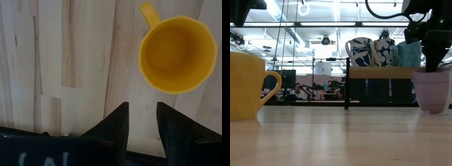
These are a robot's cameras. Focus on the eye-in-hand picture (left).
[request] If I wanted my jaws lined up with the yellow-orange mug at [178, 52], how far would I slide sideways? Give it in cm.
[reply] 7.0 right
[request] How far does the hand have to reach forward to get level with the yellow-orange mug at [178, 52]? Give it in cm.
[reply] 16.4
